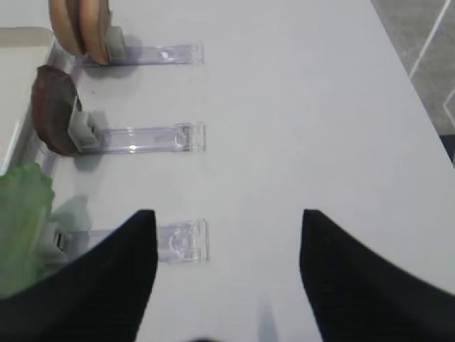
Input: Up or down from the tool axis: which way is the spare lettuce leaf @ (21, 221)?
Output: down
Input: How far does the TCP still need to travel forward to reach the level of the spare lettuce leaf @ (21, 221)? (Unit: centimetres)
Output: 12.6
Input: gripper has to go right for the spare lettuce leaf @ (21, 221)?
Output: no
